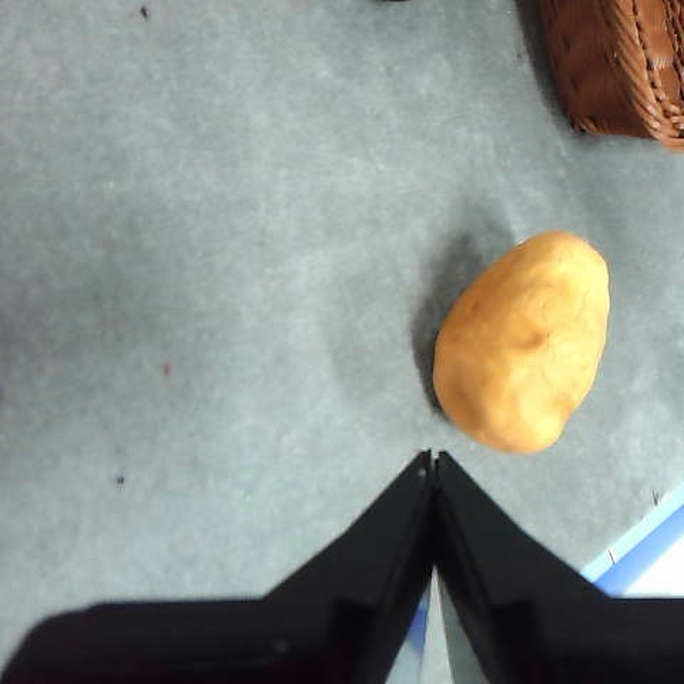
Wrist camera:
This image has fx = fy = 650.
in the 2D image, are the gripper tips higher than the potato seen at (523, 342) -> No
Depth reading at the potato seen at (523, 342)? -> 0.230 m
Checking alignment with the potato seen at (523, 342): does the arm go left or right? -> Right
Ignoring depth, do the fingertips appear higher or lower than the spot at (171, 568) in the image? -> Higher
